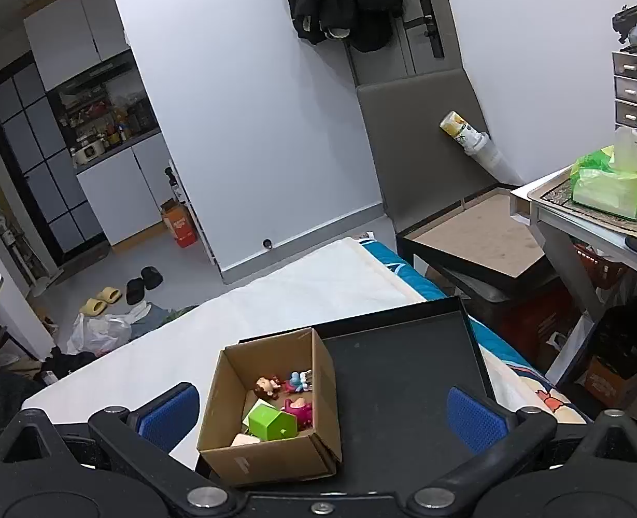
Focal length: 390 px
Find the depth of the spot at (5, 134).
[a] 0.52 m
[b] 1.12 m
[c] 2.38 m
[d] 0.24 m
c
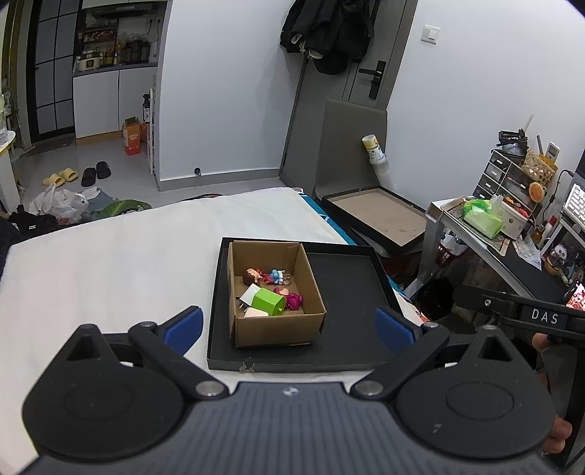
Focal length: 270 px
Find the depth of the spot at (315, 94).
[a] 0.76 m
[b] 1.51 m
b
